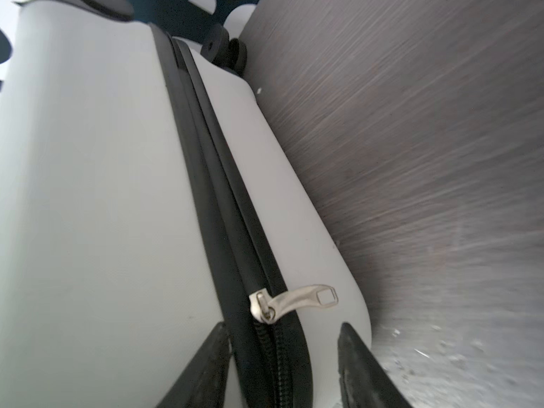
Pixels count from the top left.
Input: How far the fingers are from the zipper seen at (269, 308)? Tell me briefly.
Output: The distance from the fingertips to the zipper seen at (269, 308) is 1.7 cm.
